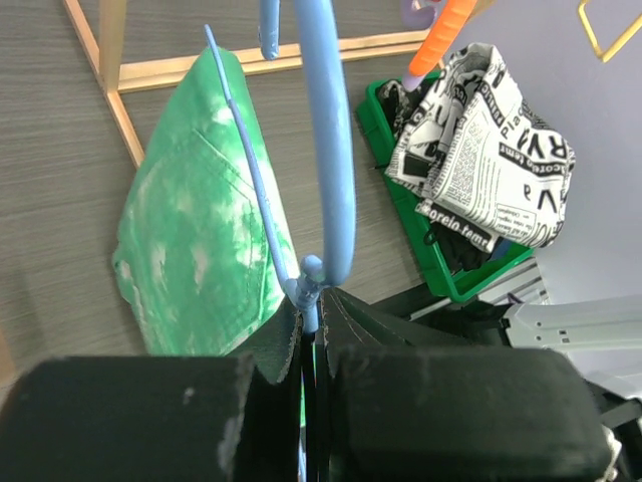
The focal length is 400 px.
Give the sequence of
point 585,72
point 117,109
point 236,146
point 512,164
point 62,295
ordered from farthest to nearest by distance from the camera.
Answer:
point 585,72 > point 512,164 > point 117,109 > point 62,295 > point 236,146

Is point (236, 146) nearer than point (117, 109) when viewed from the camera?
Yes

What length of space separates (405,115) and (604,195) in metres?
0.41

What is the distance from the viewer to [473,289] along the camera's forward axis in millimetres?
639

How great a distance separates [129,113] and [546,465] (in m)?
0.54

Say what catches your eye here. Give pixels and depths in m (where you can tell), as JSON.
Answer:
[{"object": "blue hanger", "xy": [331, 151]}, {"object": "table", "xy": [60, 151], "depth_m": 0.435}]

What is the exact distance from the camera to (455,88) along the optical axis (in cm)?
57.6

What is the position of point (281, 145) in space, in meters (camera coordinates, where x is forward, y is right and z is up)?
(0.576, -0.059, 0.143)

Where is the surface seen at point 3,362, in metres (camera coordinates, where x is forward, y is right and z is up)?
(0.369, -0.302, -0.113)

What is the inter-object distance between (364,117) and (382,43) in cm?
13.9

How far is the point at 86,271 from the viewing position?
16.77 inches

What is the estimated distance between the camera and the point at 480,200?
1.740 feet

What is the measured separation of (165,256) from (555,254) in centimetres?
77.2

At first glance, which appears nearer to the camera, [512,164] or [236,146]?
[236,146]

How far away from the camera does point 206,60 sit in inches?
9.97

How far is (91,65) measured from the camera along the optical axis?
46.3cm

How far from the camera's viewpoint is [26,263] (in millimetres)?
401

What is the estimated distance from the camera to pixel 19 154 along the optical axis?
416 mm
